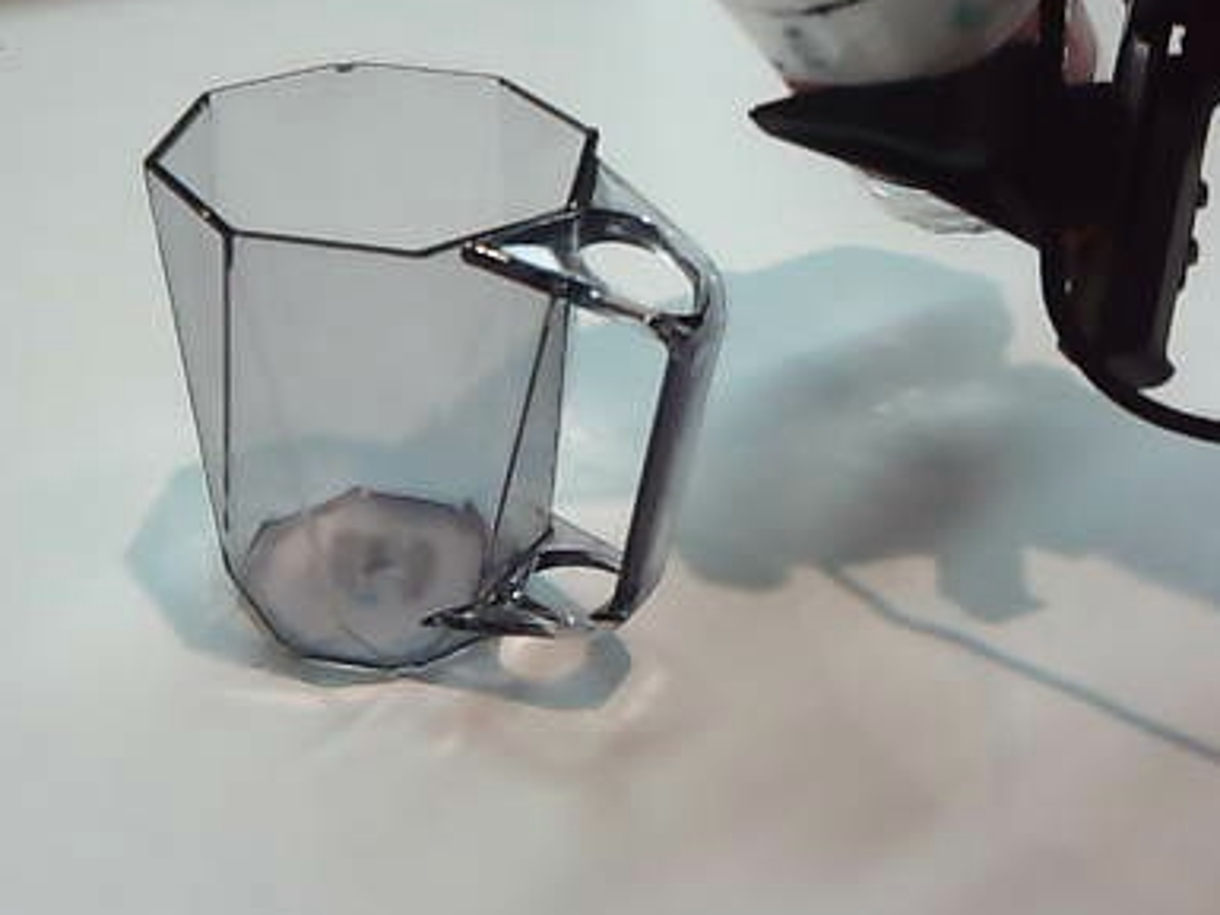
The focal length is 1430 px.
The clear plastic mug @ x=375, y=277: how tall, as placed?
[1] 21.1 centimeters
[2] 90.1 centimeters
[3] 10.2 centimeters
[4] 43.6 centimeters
3

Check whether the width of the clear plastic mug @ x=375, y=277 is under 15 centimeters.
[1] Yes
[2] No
1

